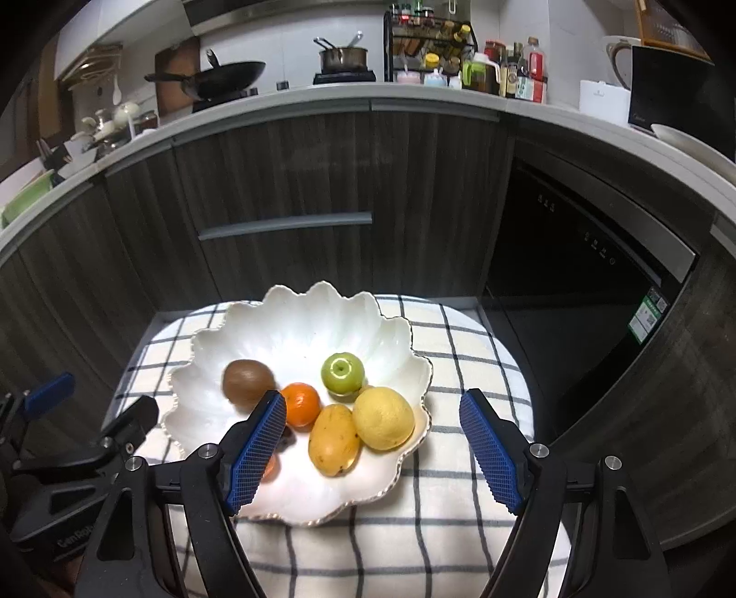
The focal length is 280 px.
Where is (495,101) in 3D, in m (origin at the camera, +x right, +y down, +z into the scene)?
(0.325, -0.569, 0.538)

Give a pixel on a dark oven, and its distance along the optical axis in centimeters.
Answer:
(574,275), 47.0 centimeters

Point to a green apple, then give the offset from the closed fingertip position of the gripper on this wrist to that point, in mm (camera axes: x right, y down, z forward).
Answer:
(342,371), offset (-33, 21, 161)

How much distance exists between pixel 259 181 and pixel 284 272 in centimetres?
32.6

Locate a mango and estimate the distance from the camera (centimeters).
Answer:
[334, 439], 24.2 centimeters

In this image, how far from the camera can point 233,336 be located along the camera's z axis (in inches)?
13.14

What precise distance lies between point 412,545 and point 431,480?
0.235 feet

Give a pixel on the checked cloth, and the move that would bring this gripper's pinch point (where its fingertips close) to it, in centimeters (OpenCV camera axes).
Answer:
(460, 528), offset (8.3, 16.6, 7.7)

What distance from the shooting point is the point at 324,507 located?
0.196m

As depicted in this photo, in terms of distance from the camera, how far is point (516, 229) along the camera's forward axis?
0.695 metres

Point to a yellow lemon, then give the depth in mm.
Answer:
[382,417], 229 mm

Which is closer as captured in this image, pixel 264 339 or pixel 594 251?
pixel 264 339

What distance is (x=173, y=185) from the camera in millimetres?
658

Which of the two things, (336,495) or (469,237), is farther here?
(469,237)

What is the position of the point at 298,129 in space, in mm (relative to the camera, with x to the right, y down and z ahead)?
(-195, -493, 614)

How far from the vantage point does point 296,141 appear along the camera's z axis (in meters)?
0.637

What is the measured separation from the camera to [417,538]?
8.00 inches

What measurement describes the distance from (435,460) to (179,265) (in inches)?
41.14

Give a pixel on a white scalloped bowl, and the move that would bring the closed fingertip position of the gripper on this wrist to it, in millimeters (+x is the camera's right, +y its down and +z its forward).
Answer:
[294, 322], offset (-103, -29, 235)

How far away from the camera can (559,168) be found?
451 millimetres

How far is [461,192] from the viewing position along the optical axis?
0.752 m

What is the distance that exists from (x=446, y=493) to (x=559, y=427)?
0.468m

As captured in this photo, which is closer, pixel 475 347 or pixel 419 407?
pixel 419 407
